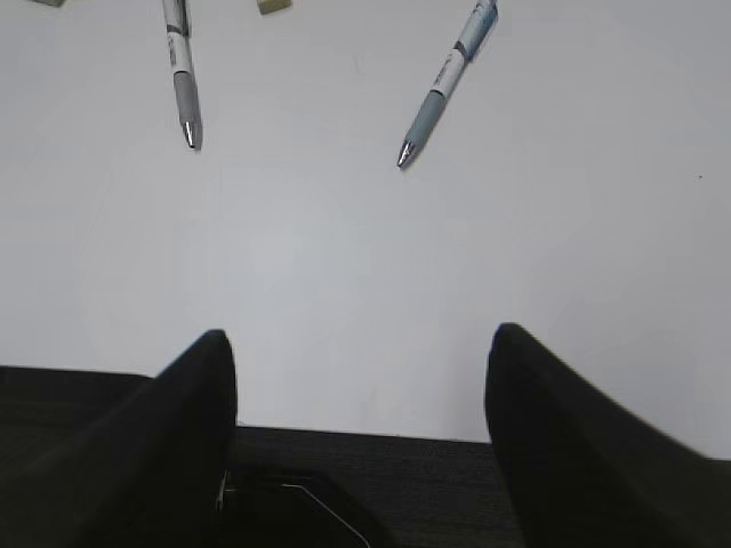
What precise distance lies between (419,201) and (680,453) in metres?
0.28

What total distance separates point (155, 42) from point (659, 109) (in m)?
0.33

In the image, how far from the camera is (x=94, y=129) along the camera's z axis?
374 millimetres

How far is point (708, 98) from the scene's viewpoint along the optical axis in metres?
0.35

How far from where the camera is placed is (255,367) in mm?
320

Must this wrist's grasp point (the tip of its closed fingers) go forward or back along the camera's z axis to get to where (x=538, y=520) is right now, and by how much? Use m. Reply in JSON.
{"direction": "back", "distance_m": 0.027}

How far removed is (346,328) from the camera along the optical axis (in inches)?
12.69

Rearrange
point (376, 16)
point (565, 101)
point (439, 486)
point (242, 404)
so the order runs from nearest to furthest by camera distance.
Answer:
point (242, 404)
point (565, 101)
point (376, 16)
point (439, 486)

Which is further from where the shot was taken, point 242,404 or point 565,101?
point 565,101

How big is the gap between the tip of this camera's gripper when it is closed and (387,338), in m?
0.20

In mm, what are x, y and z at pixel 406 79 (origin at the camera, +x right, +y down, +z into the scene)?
(25, -114, 368)

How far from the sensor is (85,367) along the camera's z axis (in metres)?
0.33

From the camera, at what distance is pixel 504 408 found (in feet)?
0.36

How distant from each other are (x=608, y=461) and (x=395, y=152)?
296mm

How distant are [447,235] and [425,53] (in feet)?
0.42

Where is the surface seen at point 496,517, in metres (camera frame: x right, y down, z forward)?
(0.218, 0.449, 0.957)

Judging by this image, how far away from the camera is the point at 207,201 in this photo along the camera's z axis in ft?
1.16

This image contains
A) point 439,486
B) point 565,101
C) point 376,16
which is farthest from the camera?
point 439,486

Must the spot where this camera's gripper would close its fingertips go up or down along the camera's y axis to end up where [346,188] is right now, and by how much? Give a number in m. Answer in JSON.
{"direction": "up", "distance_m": 0.065}

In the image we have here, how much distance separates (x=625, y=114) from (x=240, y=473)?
2.783 feet

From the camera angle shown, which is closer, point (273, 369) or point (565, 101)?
point (273, 369)

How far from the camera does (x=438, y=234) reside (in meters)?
0.34

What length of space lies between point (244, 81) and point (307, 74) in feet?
0.14

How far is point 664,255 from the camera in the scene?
32.2 cm

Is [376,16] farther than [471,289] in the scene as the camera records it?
Yes

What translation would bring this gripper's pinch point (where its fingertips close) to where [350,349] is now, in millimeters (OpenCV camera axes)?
(-9, 30, 198)

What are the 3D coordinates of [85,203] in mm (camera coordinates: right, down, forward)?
(-179, -31, 358)
